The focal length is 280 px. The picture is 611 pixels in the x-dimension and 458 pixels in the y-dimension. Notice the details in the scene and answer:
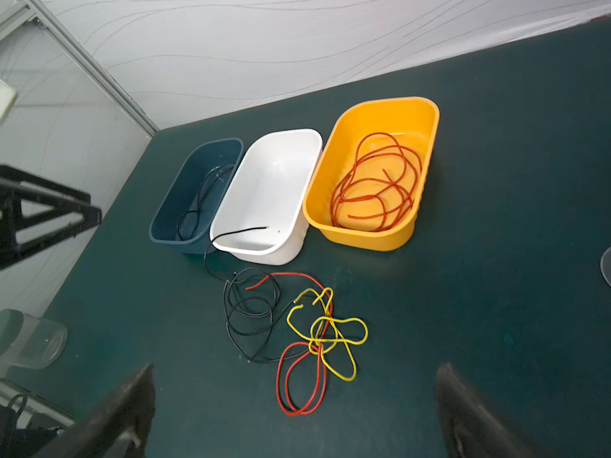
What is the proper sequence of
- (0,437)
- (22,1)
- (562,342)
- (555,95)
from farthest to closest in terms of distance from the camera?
(22,1), (555,95), (0,437), (562,342)

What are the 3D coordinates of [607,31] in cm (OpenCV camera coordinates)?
(47.3, -29.2, 45.3)

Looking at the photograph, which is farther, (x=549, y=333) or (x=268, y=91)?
(x=268, y=91)

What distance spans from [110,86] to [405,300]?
973 mm

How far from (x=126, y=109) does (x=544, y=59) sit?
1.044 metres

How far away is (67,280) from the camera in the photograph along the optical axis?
0.694m

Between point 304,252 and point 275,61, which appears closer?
point 304,252

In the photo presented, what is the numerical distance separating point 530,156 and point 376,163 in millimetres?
209

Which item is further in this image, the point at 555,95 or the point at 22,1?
the point at 22,1

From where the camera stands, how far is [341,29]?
22.95 inches

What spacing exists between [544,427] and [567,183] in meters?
0.264

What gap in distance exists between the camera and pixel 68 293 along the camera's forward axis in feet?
2.183

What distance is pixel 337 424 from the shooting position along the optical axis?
0.330m

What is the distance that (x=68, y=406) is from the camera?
1.616ft

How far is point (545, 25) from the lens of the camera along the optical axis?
512 millimetres

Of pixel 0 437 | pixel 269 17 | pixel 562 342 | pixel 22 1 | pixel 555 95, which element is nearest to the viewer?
pixel 562 342

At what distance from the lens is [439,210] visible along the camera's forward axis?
1.347 feet

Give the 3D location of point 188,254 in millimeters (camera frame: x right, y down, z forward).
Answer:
(-239, 47, 570)

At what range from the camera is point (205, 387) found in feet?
1.357

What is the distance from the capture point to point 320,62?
25.61 inches

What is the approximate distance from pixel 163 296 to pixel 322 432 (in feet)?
1.209

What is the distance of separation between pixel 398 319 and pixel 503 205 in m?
0.197

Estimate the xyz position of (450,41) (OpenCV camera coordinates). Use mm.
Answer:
(288, -352, 565)
